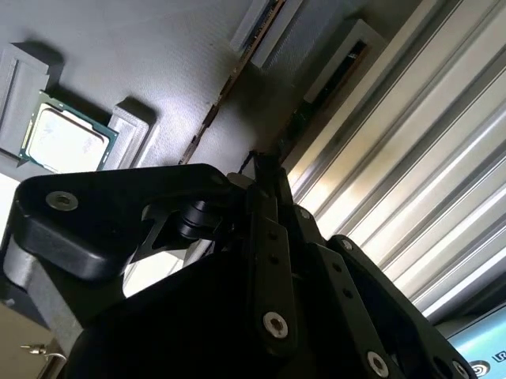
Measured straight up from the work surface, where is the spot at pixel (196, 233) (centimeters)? Measured up from the work surface, the spot at pixel (196, 233) is at 6.7cm.
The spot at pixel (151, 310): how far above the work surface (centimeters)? The spot at pixel (151, 310) is 10.8cm above the work surface.
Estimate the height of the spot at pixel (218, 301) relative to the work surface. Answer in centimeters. Relative to the work surface, the height of the spot at pixel (218, 301) is 10.1cm.
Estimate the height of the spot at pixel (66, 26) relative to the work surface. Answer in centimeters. Relative to the work surface, the height of the spot at pixel (66, 26) is 0.0cm.
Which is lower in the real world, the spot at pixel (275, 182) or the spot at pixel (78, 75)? The one that's lower is the spot at pixel (78, 75).
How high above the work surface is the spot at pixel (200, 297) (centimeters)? The spot at pixel (200, 297) is 10.2cm above the work surface.
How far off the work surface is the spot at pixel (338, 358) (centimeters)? Relative to the work surface, the height of the spot at pixel (338, 358) is 11.5cm.
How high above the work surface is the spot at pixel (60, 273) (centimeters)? The spot at pixel (60, 273) is 10.2cm above the work surface.
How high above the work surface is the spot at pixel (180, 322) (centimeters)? The spot at pixel (180, 322) is 11.0cm above the work surface.
